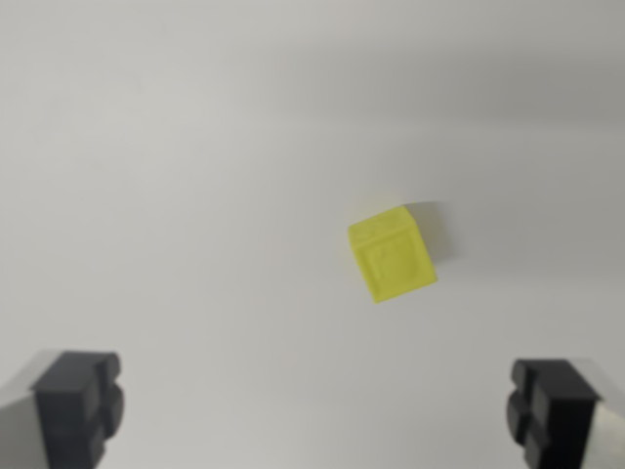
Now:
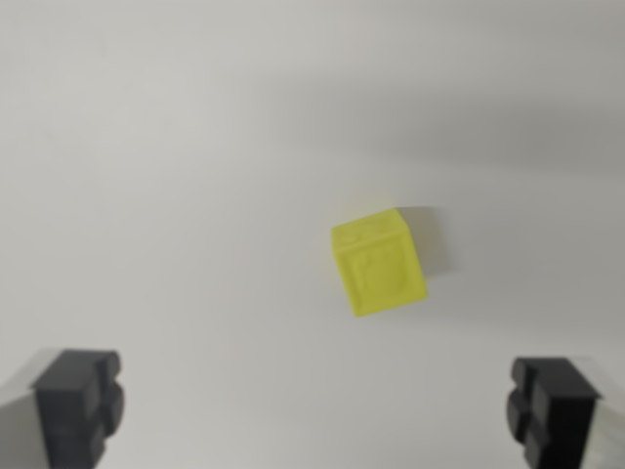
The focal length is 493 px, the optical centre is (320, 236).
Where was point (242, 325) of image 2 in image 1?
[274, 318]
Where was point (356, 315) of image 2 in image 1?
[375, 301]
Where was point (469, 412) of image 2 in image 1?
[482, 382]
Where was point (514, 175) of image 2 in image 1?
[506, 168]
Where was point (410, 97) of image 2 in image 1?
[409, 107]
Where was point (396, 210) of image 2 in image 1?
[404, 207]
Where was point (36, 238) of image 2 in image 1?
[90, 254]
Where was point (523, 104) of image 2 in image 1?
[510, 105]
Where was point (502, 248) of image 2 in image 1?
[500, 233]
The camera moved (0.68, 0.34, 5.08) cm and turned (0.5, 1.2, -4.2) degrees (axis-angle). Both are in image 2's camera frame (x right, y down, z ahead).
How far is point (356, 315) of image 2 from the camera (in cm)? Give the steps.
In image 1: (375, 301)
Lens distortion: small
Without the rotation = (375, 301) rotated by (-0.5, -1.2, 4.2) degrees = (360, 309)
Disparity in y = 309 − 315 = -6 px, too small to triangulate
Estimated depth ≈ 35.6 cm
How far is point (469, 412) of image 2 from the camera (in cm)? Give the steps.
In image 1: (482, 382)
Lens distortion: small
Without the rotation = (482, 382) rotated by (-0.5, -1.2, 4.2) degrees = (460, 397)
Disparity in y = 397 − 412 = -15 px
Pixels from centre = 397 − 236 = 161 px
Depth = (focal length × move down − pixels from centre × move ahead) / disparity = (493 × 0.34 − 161 × 5.08) / (-15) = (167.62 − 817.88) / (-15) = -650.26 / (-15) = 43.4 cm
